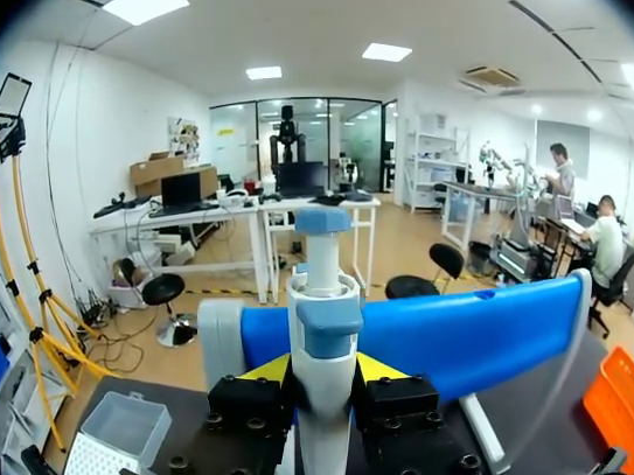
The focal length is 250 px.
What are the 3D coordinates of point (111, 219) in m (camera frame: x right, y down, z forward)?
(-1.595, -0.187, 1.439)

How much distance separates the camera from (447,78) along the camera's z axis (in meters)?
3.303

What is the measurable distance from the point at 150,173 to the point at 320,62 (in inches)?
121.17

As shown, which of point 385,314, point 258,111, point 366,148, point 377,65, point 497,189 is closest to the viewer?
point 385,314

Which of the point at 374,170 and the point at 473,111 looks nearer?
the point at 473,111

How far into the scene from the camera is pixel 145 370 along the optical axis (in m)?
1.115

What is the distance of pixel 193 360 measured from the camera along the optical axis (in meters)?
1.258

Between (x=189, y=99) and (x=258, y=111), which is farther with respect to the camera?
(x=258, y=111)

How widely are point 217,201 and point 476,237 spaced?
11.129 ft

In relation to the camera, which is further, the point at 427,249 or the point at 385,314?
the point at 427,249

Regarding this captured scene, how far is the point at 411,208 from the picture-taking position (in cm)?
429.8

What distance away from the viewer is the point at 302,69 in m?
3.721

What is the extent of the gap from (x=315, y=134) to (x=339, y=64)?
196.0cm

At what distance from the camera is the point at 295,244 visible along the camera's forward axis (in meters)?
2.798

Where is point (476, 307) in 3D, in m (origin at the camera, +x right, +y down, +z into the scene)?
(0.086, 0.036, 0.110)

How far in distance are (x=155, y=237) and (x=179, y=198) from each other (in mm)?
1012

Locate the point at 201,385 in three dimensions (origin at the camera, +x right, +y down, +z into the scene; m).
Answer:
(-0.653, 0.805, 1.088)

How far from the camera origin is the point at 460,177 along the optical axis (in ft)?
13.922

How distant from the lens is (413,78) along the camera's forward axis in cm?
368.3

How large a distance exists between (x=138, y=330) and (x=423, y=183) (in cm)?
447.2

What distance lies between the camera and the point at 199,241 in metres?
3.000

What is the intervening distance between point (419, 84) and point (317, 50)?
6.817 ft

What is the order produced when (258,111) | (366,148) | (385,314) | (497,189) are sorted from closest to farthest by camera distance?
(385,314) < (497,189) < (258,111) < (366,148)
